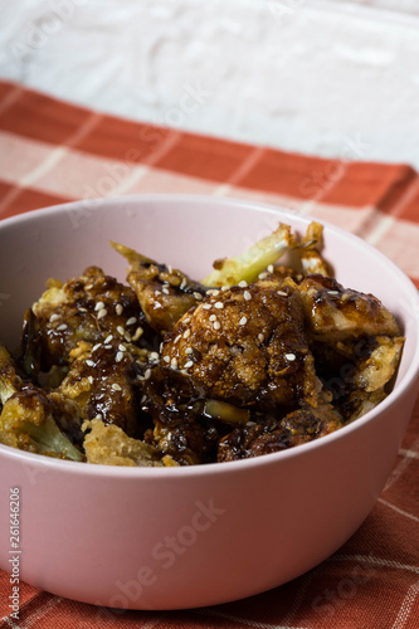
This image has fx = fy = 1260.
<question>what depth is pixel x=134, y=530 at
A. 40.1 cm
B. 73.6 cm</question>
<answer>A.</answer>
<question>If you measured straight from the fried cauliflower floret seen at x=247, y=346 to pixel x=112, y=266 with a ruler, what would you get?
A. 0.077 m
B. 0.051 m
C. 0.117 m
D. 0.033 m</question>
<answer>C.</answer>
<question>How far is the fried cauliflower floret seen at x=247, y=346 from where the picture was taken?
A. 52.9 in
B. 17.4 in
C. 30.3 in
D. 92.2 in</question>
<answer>B.</answer>
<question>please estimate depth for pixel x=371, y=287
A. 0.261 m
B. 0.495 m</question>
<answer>B.</answer>
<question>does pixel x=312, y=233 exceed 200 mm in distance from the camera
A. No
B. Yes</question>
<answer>B.</answer>
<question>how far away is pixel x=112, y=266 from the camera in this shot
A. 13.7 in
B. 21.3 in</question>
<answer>B.</answer>
